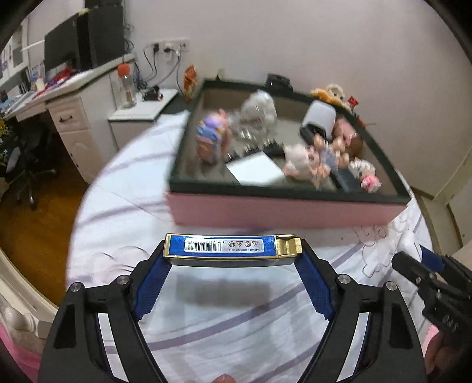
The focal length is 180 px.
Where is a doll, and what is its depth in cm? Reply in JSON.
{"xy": [214, 129], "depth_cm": 17.5}
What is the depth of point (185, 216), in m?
0.149
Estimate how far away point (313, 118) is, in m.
0.264
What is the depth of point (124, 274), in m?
0.123
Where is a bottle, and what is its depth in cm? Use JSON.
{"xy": [126, 89], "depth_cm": 73.6}
